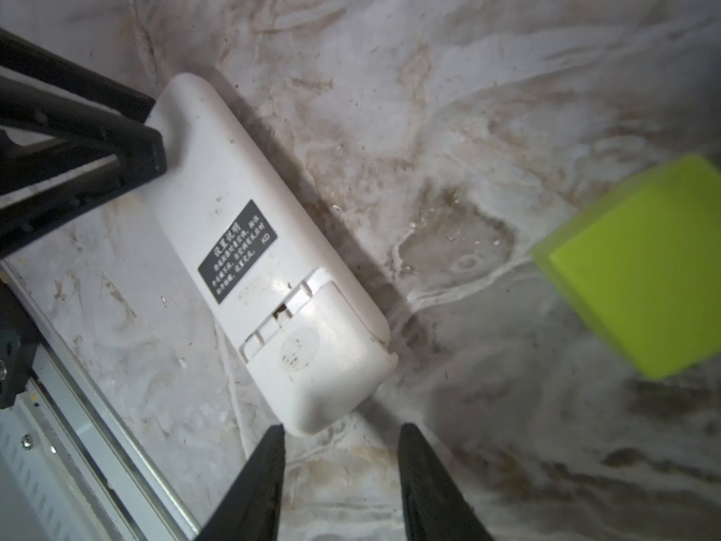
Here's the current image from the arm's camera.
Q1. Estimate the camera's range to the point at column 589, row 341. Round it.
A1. around 9cm

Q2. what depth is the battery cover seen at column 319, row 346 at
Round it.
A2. around 10cm

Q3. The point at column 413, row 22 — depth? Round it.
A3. around 10cm

